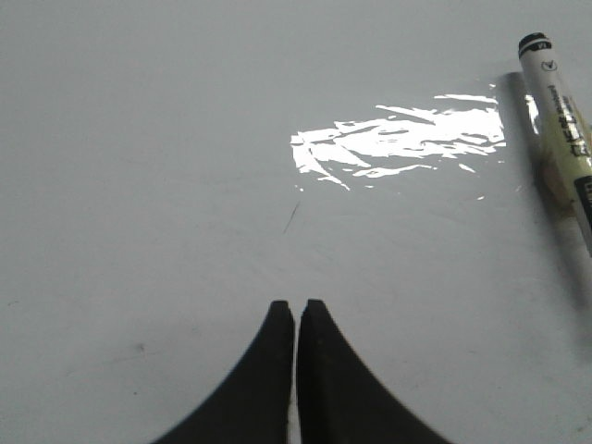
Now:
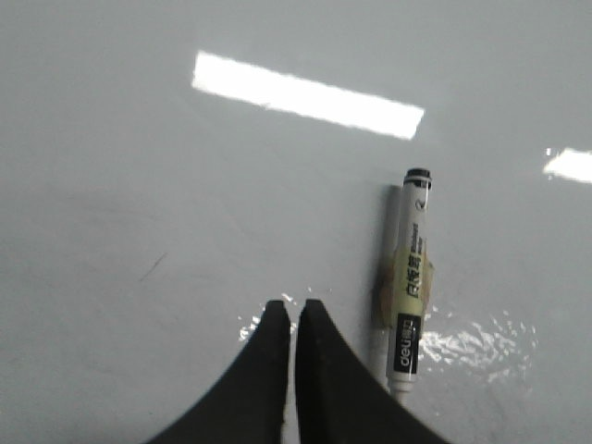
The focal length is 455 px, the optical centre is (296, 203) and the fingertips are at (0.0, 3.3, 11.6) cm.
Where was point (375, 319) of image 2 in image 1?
[551, 210]
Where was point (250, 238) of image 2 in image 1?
[375, 166]
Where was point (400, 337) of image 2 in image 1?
[587, 204]
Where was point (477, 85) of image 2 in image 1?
out of view
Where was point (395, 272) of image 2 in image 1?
[550, 144]
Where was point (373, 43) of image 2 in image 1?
out of view
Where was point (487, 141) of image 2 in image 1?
out of view
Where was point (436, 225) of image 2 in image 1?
[579, 79]
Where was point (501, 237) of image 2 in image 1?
out of view
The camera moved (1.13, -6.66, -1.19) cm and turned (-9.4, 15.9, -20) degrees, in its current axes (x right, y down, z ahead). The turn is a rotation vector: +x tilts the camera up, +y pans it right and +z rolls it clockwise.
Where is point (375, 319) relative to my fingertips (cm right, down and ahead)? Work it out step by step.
Match in image 1: (551, 210)
Lens distortion: small
Corrected for the turn = (551, 210) rotated by (9.4, -15.9, 20) degrees = (402, 197)
Parallax in y = 197 − 319 = -122 px
Pixels from centre = 197 − 203 = -6 px
Depth = (focal length × move down − pixels from centre × move ahead) ÷ parallax = (455 × (-6.66) − (-6) × (-1.19)) ÷ (-122) = (-3030.3 − 7.14) ÷ (-122) = -3037.44 ÷ (-122) = 24.9 cm
Right of the camera = (x − centre x) × depth ÷ focal length = (375 − 296) × 24.9 ÷ 455 = 4.3 cm
Down from the camera = (y − centre y) × depth ÷ focal length = (319 − 203) × 24.9 ÷ 455 = 6.3 cm
Offset = (right, down, depth) − fingertips = (4.3, 6.3, 24.9) − (0.0, 3.3, 11.6) = (4.3, 3.0, 13.3) cm
Between the fingers? no
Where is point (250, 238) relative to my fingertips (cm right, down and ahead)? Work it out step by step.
Match in image 1: (375, 166)
Lens distortion: small
Corrected for the turn = (375, 166) rotated by (9.4, -15.9, 20) degrees = (272, 99)
Parallax in y = 99 − 238 = -139 px
Pixels from centre = 99 − 203 = -104 px
Depth = (focal length × move down − pixels from centre × move ahead) ÷ parallax = (455 × (-6.66) − (-104) × (-1.19)) ÷ (-139) = (-3030.3 − 123.76) ÷ (-139) = -3154.06 ÷ (-139) = 22.7 cm
Right of the camera = (x − centre x) × depth ÷ focal length = (250 − 296) × 22.7 ÷ 455 = -2.3 cm
Down from the camera = (y − centre y) × depth ÷ focal length = (238 − 203) × 22.7 ÷ 455 = 1.7 cm
Offset = (right, down, depth) − fingertips = (-2.3, 1.7, 22.7) − (0.0, 3.3, 11.6) = (-2.3, -1.6, 11.1) cm
Between the fingers? no
